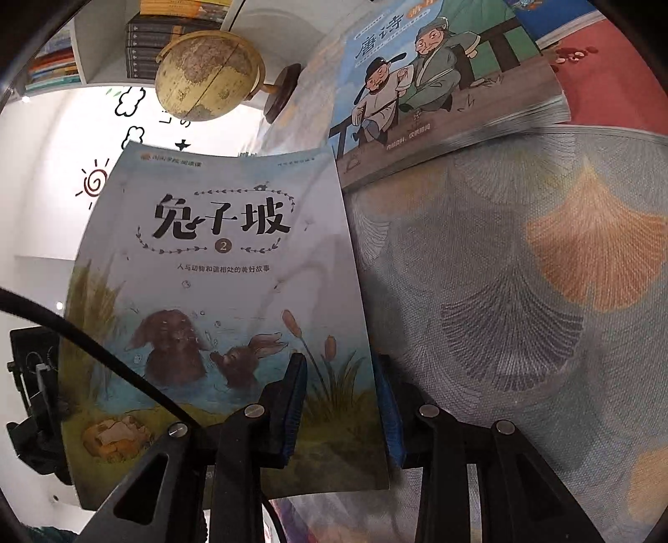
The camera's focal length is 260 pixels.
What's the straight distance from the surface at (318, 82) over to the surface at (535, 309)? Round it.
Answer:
about 33cm
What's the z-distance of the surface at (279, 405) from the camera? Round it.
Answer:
about 8cm
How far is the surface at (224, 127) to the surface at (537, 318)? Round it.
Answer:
about 199cm
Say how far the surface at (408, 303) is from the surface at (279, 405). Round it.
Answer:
about 7cm
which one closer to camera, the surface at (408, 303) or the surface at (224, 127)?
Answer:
the surface at (408, 303)
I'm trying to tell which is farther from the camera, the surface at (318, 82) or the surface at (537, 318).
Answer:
the surface at (318, 82)
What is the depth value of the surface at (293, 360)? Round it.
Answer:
about 11cm
